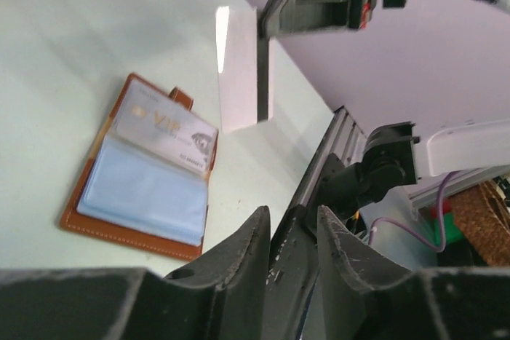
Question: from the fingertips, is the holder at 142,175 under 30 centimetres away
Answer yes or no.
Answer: yes

